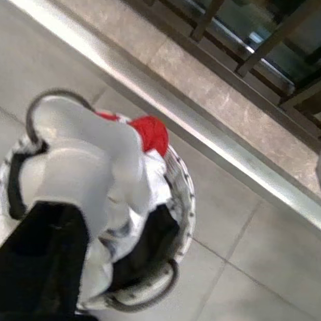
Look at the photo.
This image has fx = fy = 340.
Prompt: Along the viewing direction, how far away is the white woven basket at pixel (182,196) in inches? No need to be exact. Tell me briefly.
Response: 23 inches from the camera.

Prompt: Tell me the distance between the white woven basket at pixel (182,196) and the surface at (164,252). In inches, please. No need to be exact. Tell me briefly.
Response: ~4 inches

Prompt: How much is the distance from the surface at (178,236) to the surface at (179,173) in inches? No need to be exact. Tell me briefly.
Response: Approximately 4 inches.

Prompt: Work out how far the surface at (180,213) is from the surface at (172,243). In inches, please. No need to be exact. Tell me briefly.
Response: Roughly 2 inches.

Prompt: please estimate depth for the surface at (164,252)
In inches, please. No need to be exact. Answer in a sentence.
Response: The depth is 22 inches.

